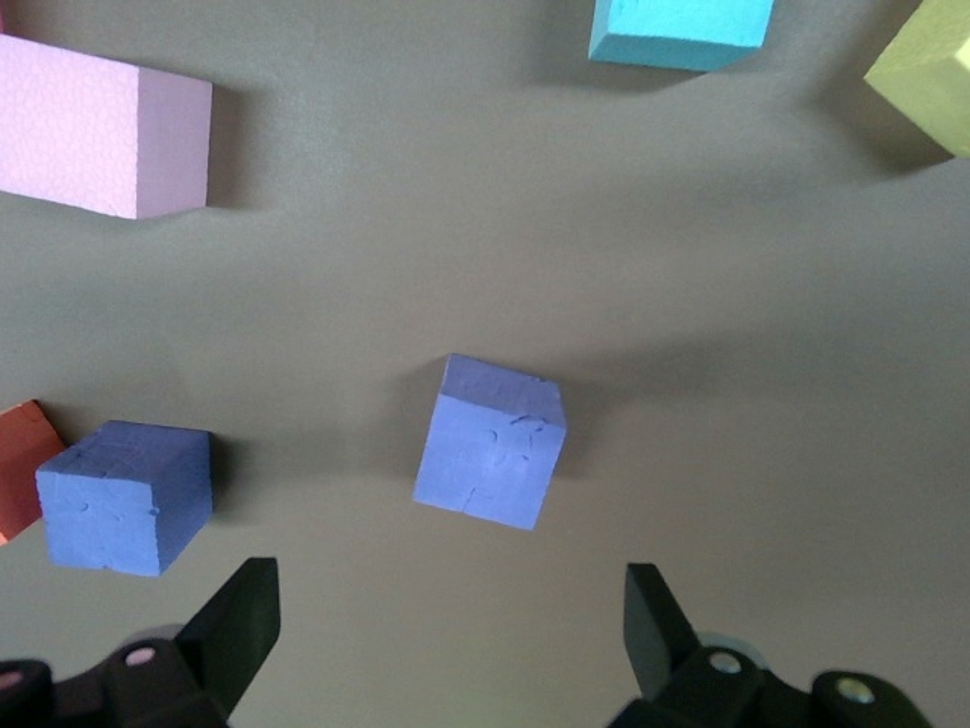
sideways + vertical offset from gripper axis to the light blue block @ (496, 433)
Right: 1.3 centimetres and up: 2.4 centimetres.

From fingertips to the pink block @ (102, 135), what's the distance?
22.3 centimetres.

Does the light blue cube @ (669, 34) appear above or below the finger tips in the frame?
Above.

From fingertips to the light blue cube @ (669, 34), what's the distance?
21.0 centimetres.

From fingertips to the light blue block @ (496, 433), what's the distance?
11.4 centimetres.

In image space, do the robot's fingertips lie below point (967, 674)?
No.

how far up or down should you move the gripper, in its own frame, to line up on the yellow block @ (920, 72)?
Up: 17.8 centimetres.

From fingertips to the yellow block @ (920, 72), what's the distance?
27.4 centimetres.

